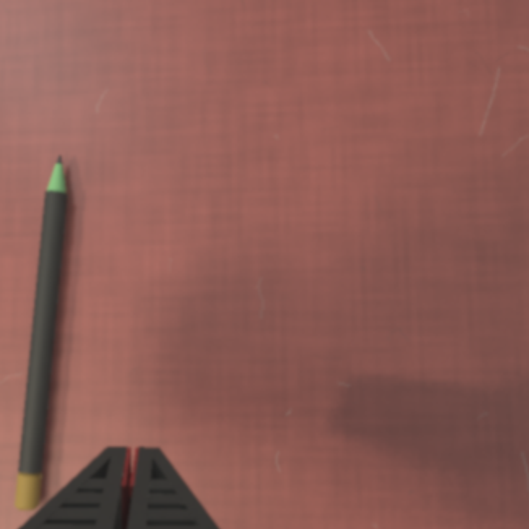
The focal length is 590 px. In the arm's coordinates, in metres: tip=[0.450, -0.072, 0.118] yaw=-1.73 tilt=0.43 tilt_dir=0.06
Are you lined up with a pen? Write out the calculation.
Pen: at (43, 343)
Spot straight below the gripper: (164, 445)
Gap right in the picture ≈ -0.042 m
Gap up in the picture ≈ 0.036 m
Picture right, in the arm's axes = (cos(yaw), sin(yaw)) = (cos(-1.73), sin(-1.73)) = (-0.159, -0.987)
Picture up, in the arm's axes = (-sin(yaw), cos(yaw)) = (0.987, -0.159)
Move = gap right × picture right + gap up × picture up = -0.042 × (-0.159, -0.987) + 0.036 × (0.987, -0.159) = (0.042, 0.036) m
Goal = tip + move = (0.450, -0.072) + (0.042, 0.036) = (0.492, -0.036) m
Length of the move = √(0.042² + 0.036²) = 0.055 m
Lined up (within 0.02 m)? 0.055 ≥ 0.02, so no
